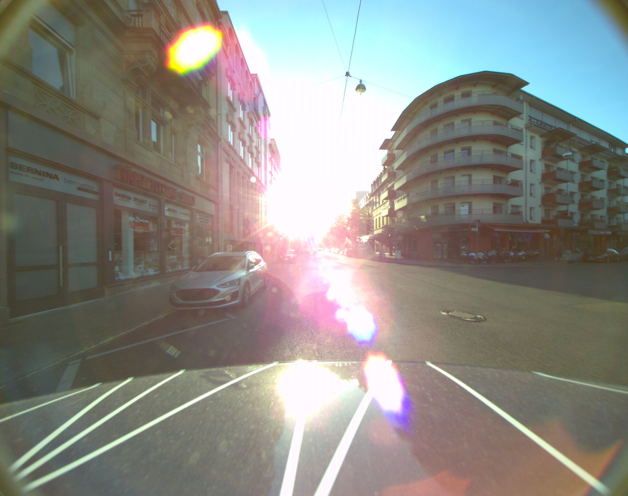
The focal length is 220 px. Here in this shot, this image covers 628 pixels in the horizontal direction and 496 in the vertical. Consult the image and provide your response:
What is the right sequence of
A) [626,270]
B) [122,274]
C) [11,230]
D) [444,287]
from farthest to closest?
1. [626,270]
2. [444,287]
3. [122,274]
4. [11,230]

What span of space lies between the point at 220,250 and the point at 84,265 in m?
8.47

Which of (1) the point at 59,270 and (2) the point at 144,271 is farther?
(2) the point at 144,271

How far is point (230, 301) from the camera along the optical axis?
17.3 ft

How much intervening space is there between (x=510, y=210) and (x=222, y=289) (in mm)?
30201

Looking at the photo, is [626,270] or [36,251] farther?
[626,270]

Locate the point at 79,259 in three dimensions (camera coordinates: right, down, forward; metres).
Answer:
(-6.74, 0.27, 6.30)

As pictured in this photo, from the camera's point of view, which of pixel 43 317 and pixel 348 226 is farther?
pixel 348 226

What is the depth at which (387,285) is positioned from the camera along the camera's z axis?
9228 mm

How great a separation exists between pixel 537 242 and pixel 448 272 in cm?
2307

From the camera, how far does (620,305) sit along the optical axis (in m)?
6.54

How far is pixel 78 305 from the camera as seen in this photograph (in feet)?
19.4

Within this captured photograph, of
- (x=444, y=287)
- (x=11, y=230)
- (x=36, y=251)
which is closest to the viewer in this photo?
(x=11, y=230)

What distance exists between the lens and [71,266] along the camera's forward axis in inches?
230

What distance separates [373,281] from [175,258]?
9670 millimetres

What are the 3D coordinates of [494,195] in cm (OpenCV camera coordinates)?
(1824, -559, 2247)

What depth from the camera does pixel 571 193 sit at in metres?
30.9

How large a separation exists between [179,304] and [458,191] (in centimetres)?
2482

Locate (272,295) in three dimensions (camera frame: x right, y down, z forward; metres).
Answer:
(-1.54, 1.59, 7.88)

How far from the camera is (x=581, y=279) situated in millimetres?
11552

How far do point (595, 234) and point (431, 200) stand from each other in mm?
26549

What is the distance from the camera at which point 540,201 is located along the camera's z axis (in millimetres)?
26652

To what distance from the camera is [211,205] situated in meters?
13.2
